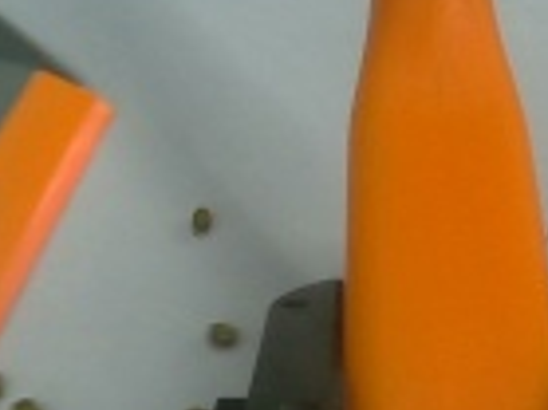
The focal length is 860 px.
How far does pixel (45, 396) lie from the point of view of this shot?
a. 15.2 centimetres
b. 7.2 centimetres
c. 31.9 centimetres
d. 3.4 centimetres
a

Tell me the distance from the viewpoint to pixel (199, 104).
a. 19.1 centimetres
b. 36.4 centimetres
a

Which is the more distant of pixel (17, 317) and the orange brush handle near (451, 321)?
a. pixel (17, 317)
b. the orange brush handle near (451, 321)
a

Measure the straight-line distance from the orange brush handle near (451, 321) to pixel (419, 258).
0.9 centimetres

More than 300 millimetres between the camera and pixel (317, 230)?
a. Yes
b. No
b

